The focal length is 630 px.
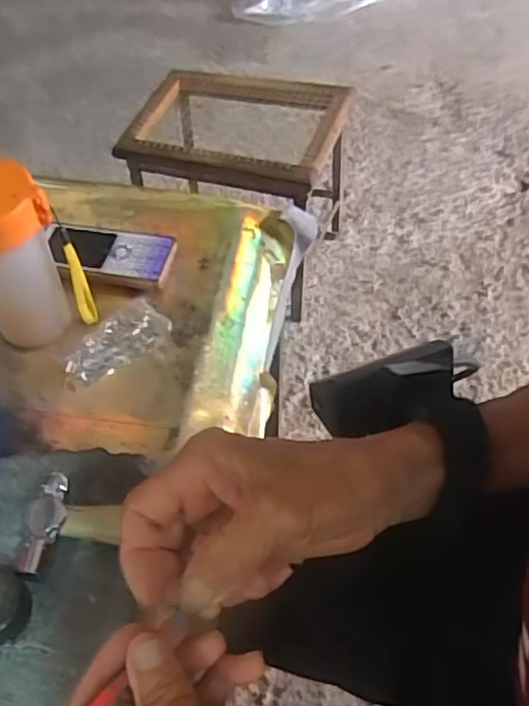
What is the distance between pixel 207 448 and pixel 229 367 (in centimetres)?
24.6

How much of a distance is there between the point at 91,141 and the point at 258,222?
120.9cm

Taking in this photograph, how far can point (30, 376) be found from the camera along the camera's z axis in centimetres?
48.0

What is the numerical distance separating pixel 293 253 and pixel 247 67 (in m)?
1.431

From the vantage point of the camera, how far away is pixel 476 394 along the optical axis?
3.719 ft

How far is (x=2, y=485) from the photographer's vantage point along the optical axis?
0.354m

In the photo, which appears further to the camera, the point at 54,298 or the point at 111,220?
the point at 111,220

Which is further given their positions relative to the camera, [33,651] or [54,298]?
[54,298]

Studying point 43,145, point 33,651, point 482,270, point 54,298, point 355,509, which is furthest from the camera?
point 43,145

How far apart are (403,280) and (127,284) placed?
0.859 metres

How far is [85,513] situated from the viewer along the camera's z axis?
0.330 meters

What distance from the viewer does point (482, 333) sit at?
3.985 feet

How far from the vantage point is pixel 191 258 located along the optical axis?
0.560 m

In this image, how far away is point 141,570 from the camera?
24.6 cm

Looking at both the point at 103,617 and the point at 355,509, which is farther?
the point at 103,617

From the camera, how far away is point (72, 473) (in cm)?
36.0

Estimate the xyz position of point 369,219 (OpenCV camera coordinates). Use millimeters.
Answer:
(205, -265, 1427)

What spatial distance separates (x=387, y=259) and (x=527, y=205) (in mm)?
312

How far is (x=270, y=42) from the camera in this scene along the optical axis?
1899 millimetres

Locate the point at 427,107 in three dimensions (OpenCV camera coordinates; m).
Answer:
(0.366, -0.565, 1.677)

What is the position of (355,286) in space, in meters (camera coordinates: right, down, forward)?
(0.164, -0.118, 1.300)

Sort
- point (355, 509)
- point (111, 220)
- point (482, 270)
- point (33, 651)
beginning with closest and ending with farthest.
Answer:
point (355, 509) → point (33, 651) → point (111, 220) → point (482, 270)

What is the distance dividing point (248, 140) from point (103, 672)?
5.133 ft
